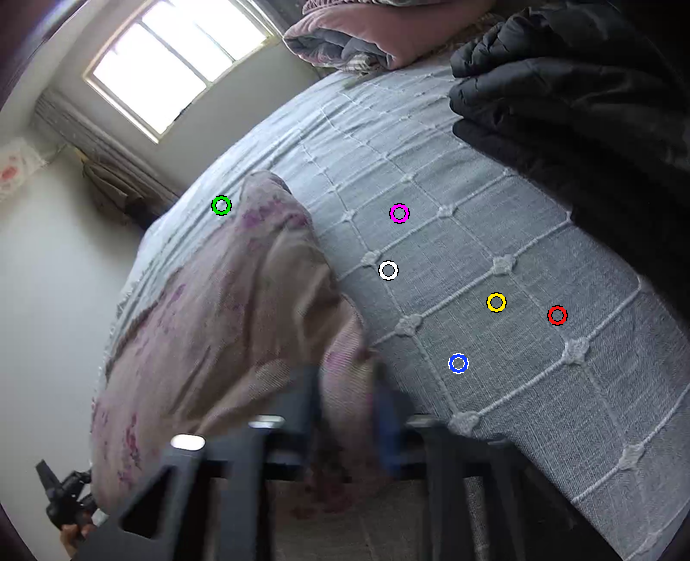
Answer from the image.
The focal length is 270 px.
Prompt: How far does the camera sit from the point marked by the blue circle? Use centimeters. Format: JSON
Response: {"result_cm": 14.0}

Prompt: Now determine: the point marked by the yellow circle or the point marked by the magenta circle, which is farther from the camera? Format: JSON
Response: {"result": "point marked by the magenta circle"}

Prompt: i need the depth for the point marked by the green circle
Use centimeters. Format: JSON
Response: {"result_cm": 57.4}

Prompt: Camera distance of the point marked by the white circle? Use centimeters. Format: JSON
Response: {"result_cm": 20.1}

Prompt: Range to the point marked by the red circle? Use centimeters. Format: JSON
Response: {"result_cm": 11.6}

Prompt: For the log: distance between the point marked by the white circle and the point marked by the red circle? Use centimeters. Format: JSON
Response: {"result_cm": 12.6}

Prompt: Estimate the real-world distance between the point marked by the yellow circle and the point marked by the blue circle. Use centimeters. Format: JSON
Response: {"result_cm": 4.4}

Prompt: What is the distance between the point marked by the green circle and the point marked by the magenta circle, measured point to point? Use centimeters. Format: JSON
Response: {"result_cm": 52.7}

